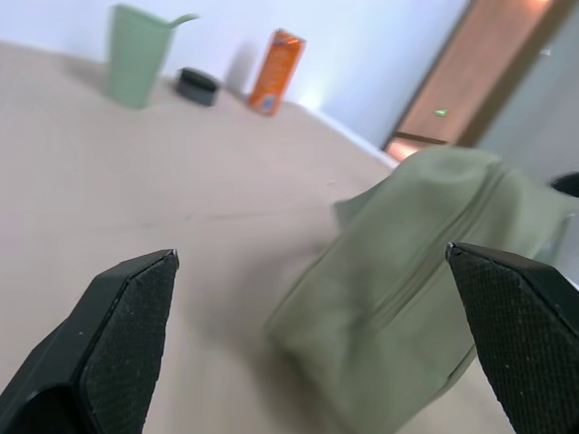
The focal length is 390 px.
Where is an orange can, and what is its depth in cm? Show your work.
Pixel: (286, 47)
Edge pixels: (259, 112), (291, 34)
Span in the image = √((291 - 259)² + (112 - 34)²) = 84 px
Actual span ≈ 14.2 cm
Depth = focal length × actual span / span in the image = 390 × 14.2 / 84 = 65.9 cm
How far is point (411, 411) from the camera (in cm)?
20.0
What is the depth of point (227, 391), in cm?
21.7
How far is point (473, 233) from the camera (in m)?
0.193
